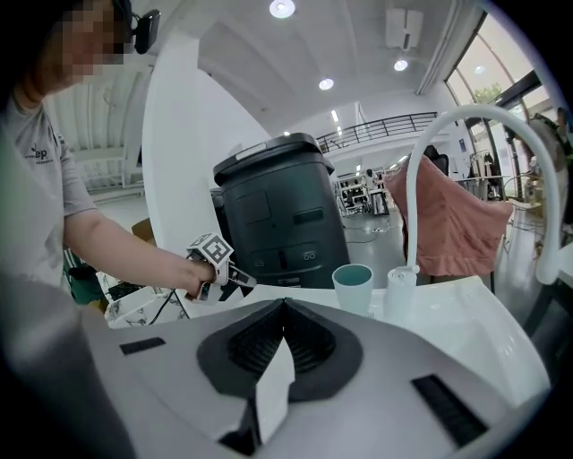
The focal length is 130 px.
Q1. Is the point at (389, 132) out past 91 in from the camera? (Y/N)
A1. Y

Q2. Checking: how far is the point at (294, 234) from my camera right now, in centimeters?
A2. 55.2 cm, roughly.

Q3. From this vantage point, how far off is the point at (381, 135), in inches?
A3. 151.2 in, roughly.

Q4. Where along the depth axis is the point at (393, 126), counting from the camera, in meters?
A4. It's roughly 3.305 m from the lens.

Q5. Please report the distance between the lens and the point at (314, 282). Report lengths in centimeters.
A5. It's roughly 56.9 cm from the lens.

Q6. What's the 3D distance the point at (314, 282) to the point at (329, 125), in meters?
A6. It's about 6.256 m.

